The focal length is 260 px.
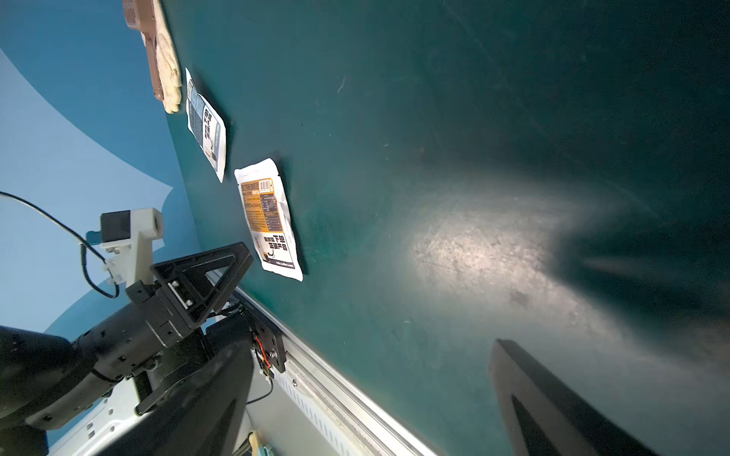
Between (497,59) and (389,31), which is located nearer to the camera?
(497,59)

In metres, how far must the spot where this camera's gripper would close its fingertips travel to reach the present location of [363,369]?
0.167

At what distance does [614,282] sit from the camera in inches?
3.96

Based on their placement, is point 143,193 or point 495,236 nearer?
point 495,236

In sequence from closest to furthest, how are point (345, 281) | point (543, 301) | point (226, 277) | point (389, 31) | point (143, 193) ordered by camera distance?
1. point (543, 301)
2. point (389, 31)
3. point (345, 281)
4. point (226, 277)
5. point (143, 193)

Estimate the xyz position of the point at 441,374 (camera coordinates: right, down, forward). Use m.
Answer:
(0.052, 0.100, 0.174)

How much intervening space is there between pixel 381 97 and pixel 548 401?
0.148 metres

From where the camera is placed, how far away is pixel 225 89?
0.983 feet

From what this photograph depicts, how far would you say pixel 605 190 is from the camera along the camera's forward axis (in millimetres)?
96

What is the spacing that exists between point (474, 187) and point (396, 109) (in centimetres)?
6.1

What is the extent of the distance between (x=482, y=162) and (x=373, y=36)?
0.093m

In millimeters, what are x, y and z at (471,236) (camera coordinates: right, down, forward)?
(57, 10, 136)

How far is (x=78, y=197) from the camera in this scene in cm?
48.5

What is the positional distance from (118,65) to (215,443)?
0.690 metres

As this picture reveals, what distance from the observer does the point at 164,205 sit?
0.568 meters

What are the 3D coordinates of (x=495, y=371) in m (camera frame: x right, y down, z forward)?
(0.049, 0.054, 0.096)

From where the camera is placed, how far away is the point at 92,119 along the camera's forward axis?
483mm

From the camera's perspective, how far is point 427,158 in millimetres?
143

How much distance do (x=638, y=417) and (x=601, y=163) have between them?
100mm

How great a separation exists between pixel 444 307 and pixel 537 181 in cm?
8.6

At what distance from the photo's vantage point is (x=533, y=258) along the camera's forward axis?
0.388 ft

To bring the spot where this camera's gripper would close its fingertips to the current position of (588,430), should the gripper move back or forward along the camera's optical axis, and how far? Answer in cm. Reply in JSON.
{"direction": "back", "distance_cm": 3.5}

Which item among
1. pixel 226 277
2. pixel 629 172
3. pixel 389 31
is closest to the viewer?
pixel 629 172

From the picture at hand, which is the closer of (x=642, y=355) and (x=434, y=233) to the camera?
(x=642, y=355)

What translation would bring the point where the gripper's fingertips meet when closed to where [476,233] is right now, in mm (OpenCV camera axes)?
(54, -43, 40)

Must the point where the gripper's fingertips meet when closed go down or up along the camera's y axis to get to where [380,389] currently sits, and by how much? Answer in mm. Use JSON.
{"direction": "down", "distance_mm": 93}

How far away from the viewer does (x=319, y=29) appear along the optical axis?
0.175m
